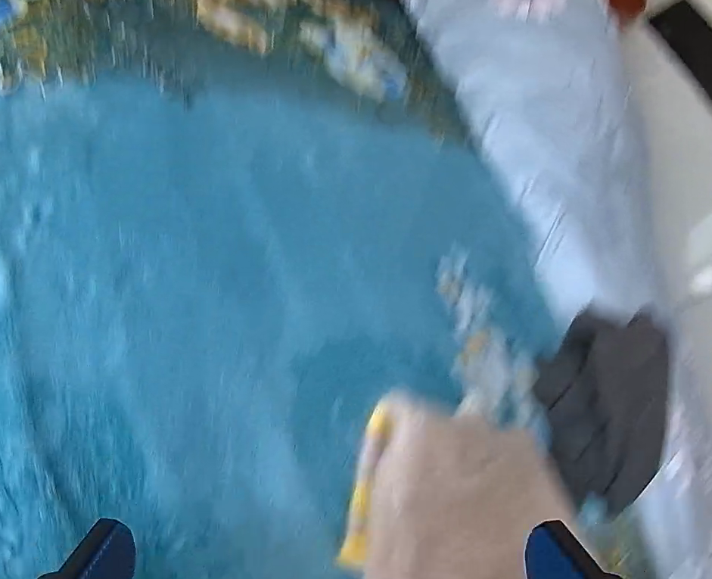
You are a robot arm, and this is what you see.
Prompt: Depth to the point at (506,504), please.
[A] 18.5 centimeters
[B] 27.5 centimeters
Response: B

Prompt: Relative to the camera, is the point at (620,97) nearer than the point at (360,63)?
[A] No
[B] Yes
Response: A

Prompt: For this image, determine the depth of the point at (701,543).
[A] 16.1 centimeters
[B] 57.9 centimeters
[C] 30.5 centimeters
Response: B

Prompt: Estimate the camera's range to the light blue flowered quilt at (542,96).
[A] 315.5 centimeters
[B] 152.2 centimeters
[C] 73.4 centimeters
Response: C

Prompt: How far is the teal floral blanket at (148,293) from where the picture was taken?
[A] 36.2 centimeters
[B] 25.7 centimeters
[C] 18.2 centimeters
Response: B

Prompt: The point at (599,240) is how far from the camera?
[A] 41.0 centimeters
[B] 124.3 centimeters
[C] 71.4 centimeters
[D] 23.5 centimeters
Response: C

